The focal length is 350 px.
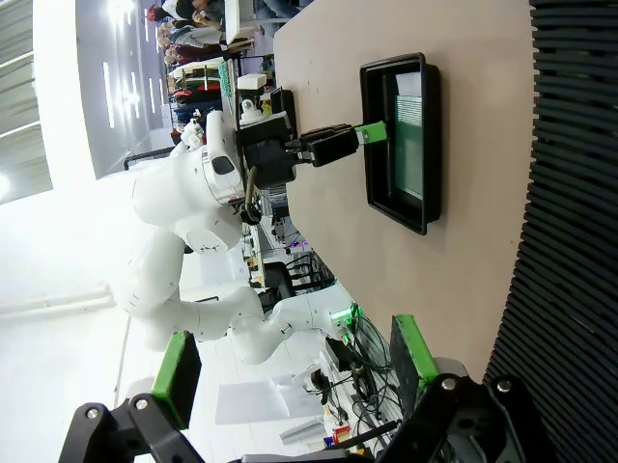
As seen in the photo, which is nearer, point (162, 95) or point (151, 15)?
point (151, 15)

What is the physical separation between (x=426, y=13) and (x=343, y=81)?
0.803 feet

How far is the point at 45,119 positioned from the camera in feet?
9.95

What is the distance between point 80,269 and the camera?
3.88m

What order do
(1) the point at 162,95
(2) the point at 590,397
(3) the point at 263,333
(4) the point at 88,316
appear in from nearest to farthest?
(2) the point at 590,397 < (3) the point at 263,333 < (4) the point at 88,316 < (1) the point at 162,95

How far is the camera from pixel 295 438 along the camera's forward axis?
258.0 cm

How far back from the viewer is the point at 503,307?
11.49 inches

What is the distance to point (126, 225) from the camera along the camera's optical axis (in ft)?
12.94

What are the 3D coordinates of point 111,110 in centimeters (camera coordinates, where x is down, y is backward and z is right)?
(-187.5, -428.8, -288.6)

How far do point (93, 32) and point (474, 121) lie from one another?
4.94 metres

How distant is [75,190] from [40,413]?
2.59 metres

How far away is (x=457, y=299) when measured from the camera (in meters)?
0.36

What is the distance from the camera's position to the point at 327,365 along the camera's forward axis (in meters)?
1.34

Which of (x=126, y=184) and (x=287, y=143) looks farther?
(x=126, y=184)

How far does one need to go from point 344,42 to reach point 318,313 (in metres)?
0.77

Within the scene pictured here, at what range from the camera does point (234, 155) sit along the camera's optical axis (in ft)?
1.29

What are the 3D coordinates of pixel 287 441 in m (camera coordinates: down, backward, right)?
(1.681, -2.576, -0.189)

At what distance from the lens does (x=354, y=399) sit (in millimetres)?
1159

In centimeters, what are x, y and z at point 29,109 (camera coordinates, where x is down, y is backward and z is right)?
(-154.2, -298.1, -332.9)

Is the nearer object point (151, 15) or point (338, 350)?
point (338, 350)

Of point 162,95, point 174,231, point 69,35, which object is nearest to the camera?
point 174,231

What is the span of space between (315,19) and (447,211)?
0.47m

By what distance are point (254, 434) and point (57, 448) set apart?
78.06 inches
